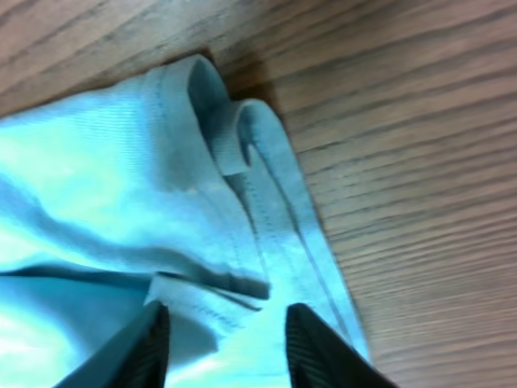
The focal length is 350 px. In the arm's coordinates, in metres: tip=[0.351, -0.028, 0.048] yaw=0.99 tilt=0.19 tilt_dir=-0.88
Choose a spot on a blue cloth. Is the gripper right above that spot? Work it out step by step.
Blue cloth: pixel (117, 199)
Where the gripper would land: (233, 223)
Error right in the image ≈ -0.041 m
Error up in the image ≈ 0.009 m
Image right, in the arm's axes = (cos(yaw), sin(yaw)) = (cos(0.99), sin(0.99)) = (0.549, 0.836)
Image up, in the arm's axes = (-sin(yaw), cos(yaw)) = (-0.836, 0.549)
Move = error right * image right + error up * image up = -0.041 * (0.549, 0.836) + 0.009 * (-0.836, 0.549) = (-0.030, -0.029) m
New position = tip + move = (0.351, -0.028) + (-0.030, -0.029) = (0.321, -0.057) m
Distance to move = sqrt((-0.030)^2 + (-0.029)^2) = 0.042 m
Lined up (within 0.02 m)? 0.042 >= 0.02, so no
